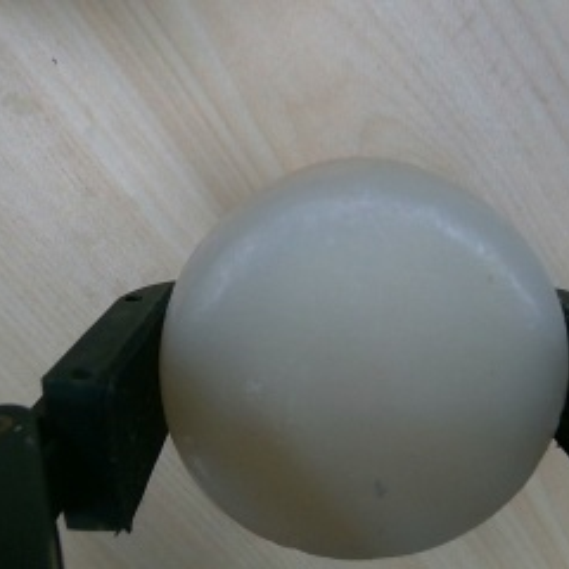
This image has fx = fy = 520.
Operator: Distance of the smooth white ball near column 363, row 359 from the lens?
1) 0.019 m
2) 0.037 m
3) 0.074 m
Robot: 3)
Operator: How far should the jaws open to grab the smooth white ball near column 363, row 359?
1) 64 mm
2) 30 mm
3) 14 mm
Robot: 1)
